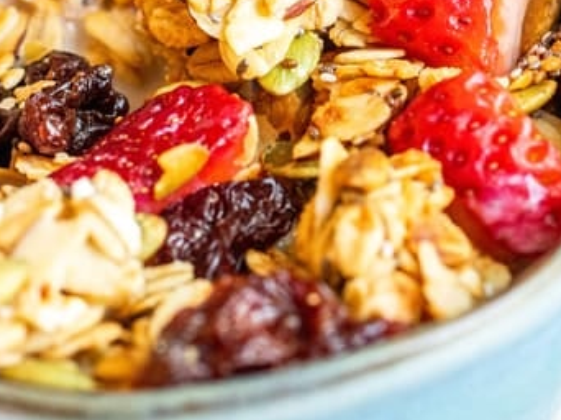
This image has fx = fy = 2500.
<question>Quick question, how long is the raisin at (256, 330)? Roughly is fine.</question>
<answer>Roughly 25 mm at its longest.</answer>
